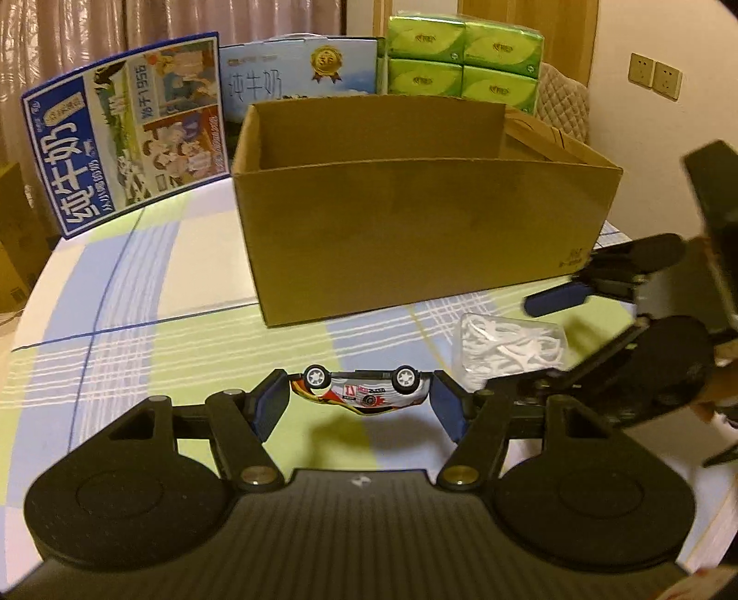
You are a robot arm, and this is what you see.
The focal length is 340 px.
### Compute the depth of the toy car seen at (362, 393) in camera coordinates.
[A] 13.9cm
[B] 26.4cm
[A]

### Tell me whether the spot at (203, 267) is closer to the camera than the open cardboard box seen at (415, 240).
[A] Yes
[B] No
[B]

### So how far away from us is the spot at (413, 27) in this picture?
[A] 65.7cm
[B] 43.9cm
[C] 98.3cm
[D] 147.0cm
[B]

